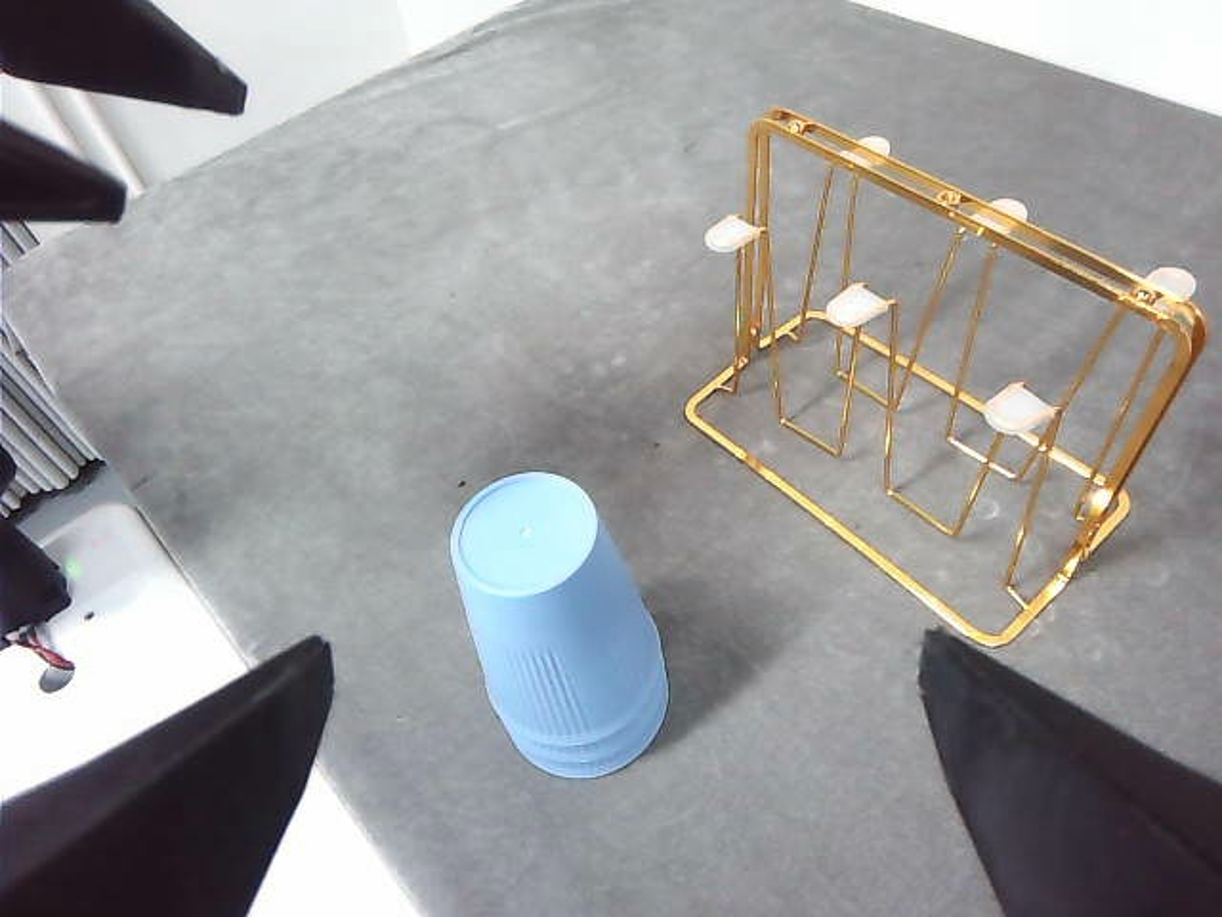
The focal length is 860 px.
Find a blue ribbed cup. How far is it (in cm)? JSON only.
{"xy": [558, 619], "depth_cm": 32.9}
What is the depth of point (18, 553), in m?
0.479
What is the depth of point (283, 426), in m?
0.577
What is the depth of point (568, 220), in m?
0.685
